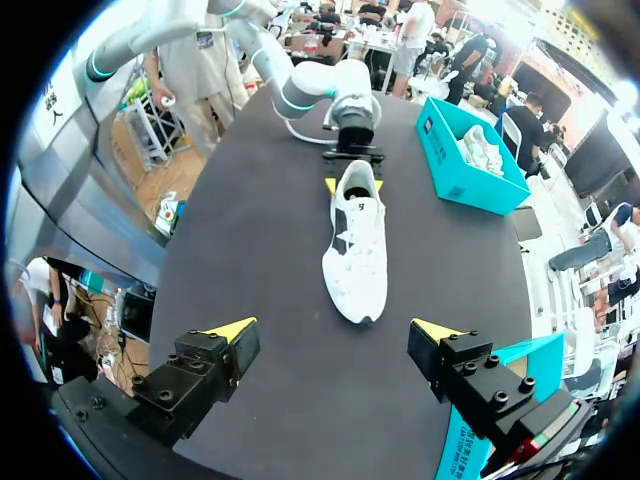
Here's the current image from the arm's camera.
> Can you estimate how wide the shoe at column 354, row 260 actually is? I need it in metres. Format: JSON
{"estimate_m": 0.094}
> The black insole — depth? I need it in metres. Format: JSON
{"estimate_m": 0.421}
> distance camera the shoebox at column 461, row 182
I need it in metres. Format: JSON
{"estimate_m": 0.442}
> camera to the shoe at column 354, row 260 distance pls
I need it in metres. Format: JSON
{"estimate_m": 0.332}
